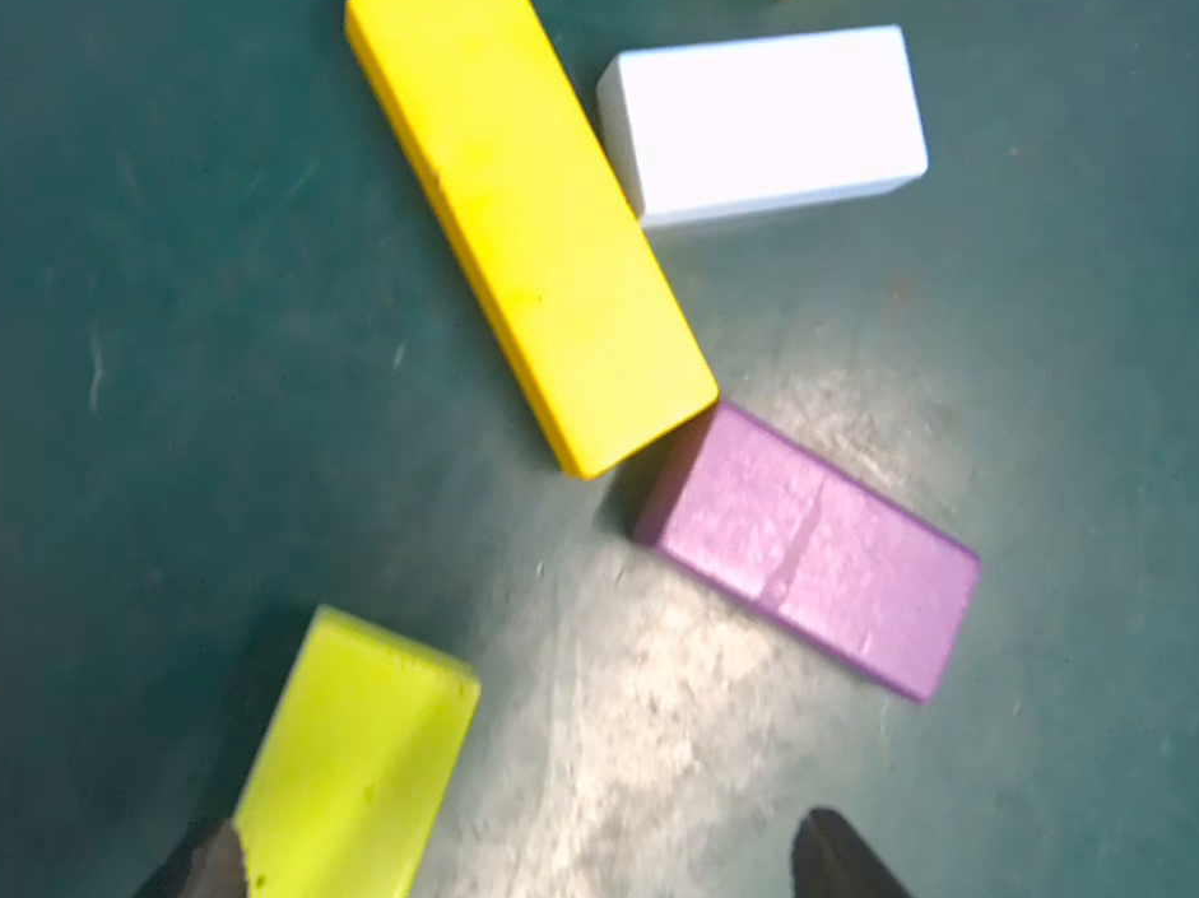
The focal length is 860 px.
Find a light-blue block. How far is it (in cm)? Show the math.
Position in the image: (760, 121)
Opposite edges: (605, 147), (916, 98)
Apparent span = √((916 − 605)² + (147 − 98)²) = 315 px
Actual span ≈ 6.2 cm
Depth = focal length × actual span / apparent span = 860 × 6.2 / 315 = 16.9 cm
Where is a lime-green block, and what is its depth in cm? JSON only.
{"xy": [357, 822], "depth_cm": 13.1}
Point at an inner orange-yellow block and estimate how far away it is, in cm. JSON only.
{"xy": [524, 203], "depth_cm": 15.0}
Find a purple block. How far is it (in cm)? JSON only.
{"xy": [814, 550], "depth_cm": 15.3}
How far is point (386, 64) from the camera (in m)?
0.146
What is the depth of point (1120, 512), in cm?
18.3
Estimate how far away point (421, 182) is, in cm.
15.9
